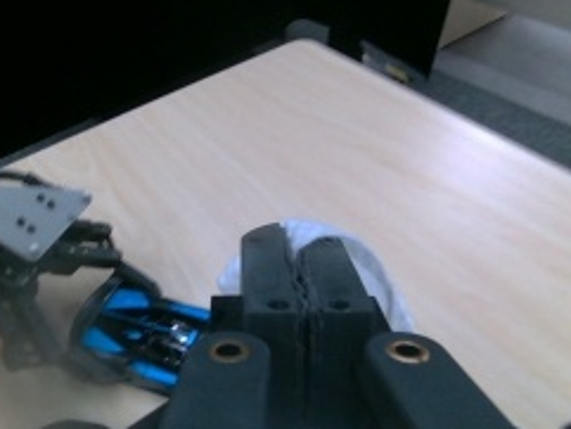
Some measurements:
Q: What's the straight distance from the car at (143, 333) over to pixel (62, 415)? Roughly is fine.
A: 79 millimeters.
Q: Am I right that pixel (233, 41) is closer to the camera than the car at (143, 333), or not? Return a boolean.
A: False
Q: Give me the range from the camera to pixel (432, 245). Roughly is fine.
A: 432 millimeters.
